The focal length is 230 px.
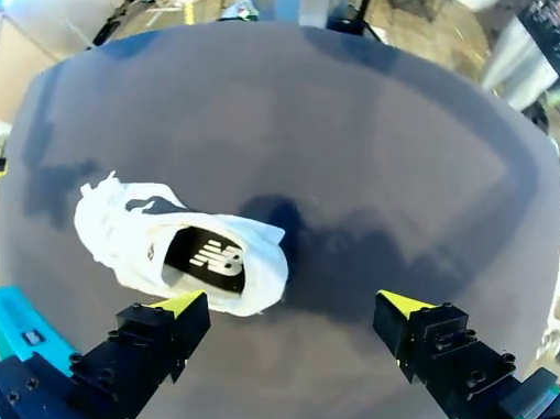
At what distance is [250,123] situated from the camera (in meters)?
0.274

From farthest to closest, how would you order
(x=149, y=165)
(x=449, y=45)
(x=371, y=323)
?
(x=449, y=45) > (x=149, y=165) > (x=371, y=323)

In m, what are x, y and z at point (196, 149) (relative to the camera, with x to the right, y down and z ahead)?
(-0.106, -0.076, 0.274)

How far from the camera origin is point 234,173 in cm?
26.9

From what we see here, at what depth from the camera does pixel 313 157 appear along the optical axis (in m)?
0.266

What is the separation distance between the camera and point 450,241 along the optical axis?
0.247 m

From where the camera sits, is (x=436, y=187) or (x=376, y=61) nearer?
(x=436, y=187)

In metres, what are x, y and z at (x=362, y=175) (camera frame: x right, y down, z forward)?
(0.097, -0.040, 0.261)

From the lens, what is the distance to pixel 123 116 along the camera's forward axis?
11.31 inches

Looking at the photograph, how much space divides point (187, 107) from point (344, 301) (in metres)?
0.322

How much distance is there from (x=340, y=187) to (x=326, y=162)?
0.112ft

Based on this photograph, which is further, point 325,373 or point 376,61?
point 376,61

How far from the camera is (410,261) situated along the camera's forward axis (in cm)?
24.8

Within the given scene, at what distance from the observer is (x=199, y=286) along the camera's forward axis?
0.210m

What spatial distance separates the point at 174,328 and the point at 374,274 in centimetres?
23.6

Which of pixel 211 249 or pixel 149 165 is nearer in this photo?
pixel 211 249

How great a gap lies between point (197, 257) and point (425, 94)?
37.6 cm

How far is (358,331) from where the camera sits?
24.3cm

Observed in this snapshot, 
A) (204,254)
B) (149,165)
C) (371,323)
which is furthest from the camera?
(149,165)

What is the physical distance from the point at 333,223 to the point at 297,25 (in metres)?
0.315

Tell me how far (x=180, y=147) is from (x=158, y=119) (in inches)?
2.60

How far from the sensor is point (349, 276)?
251 mm

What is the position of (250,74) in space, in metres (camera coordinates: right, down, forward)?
(-0.043, -0.186, 0.281)
